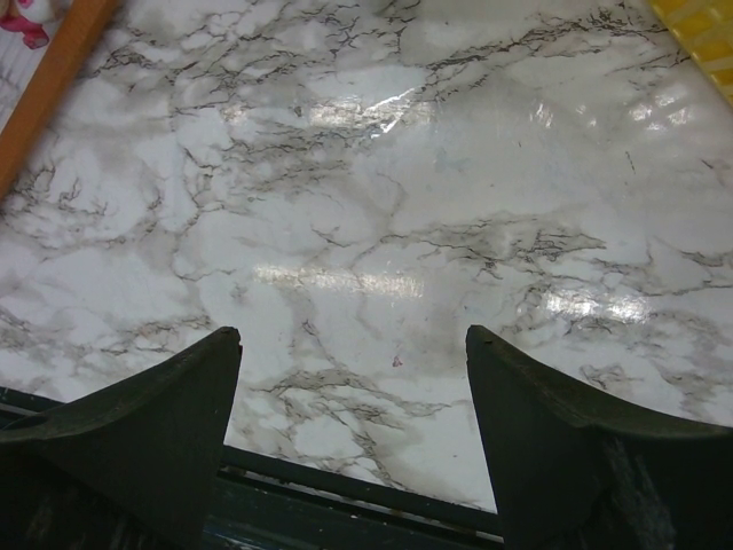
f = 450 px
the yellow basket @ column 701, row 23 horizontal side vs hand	right
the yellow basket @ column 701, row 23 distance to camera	18.6 cm
